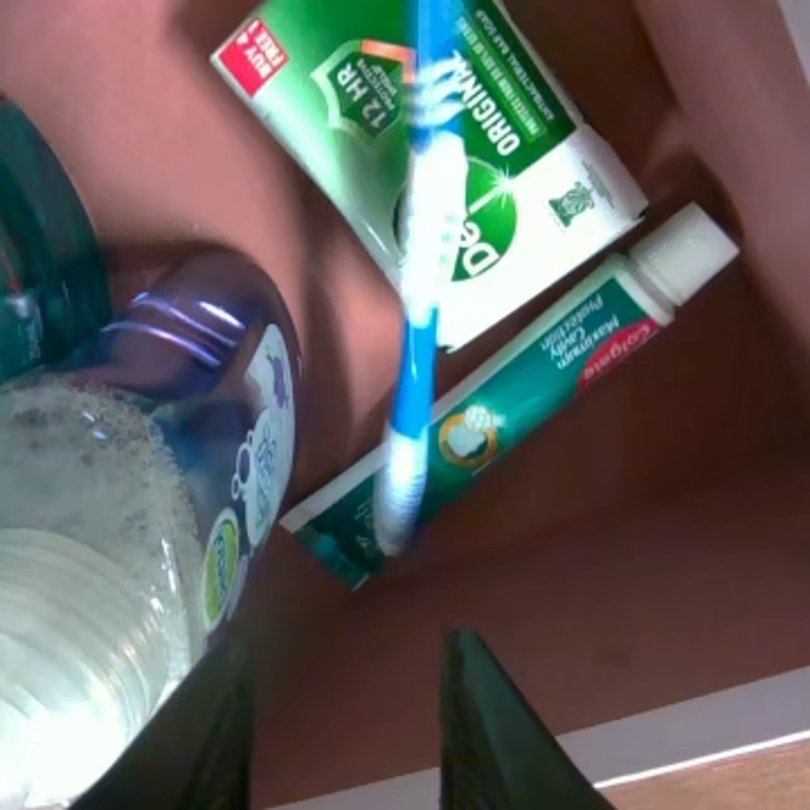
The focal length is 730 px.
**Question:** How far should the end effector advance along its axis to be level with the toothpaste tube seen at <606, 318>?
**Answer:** About 9.5 centimetres.

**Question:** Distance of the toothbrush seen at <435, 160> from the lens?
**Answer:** About 15.8 centimetres.

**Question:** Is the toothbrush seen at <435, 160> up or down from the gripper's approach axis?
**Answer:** Up.

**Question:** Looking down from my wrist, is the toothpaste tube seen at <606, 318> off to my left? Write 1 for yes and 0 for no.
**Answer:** 0

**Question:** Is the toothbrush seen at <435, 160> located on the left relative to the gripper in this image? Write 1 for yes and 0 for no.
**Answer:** 0

